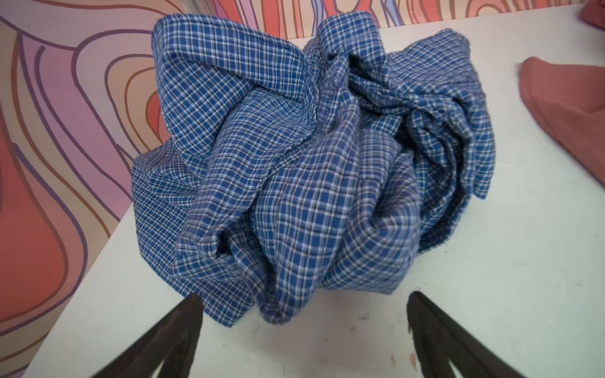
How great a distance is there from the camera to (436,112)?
0.125m

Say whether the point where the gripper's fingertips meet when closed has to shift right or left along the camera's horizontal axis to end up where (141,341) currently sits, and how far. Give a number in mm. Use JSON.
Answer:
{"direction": "left", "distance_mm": 52}

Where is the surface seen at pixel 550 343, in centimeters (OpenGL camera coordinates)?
(14.8, -8.8, -12.7)

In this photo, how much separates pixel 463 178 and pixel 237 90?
0.509 feet

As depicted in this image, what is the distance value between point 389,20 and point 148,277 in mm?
485

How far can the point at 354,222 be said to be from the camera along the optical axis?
0.091 metres

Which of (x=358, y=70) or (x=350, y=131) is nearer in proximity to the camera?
(x=350, y=131)

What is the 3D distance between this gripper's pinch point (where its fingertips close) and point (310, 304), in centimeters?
7.8

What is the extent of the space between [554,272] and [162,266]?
303 millimetres

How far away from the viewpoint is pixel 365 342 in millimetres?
145

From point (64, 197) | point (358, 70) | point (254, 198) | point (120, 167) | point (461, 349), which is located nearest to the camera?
point (461, 349)

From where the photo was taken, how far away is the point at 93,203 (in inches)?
10.77

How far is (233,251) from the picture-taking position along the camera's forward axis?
0.370ft

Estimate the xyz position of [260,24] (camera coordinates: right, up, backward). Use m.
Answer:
(-0.085, 0.293, -0.408)

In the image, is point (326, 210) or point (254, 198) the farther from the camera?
point (254, 198)

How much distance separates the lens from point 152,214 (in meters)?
0.202

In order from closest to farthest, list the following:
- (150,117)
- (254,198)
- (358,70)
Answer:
(254,198), (358,70), (150,117)

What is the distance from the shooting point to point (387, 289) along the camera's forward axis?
4.23 inches

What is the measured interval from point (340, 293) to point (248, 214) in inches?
3.72

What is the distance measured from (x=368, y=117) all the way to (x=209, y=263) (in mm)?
139

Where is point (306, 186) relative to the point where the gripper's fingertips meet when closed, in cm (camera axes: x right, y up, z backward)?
(0.2, 5.1, -0.5)

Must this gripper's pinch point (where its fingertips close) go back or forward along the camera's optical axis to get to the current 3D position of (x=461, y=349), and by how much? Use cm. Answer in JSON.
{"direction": "back", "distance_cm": 3.4}

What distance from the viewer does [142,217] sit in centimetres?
20.5

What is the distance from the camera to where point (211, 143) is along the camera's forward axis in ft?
0.489

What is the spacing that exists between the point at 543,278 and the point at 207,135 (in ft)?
0.807

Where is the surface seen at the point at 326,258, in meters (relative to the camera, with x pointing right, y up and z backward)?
(0.010, -0.030, -0.095)

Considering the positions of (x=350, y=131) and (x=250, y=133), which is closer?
(x=350, y=131)
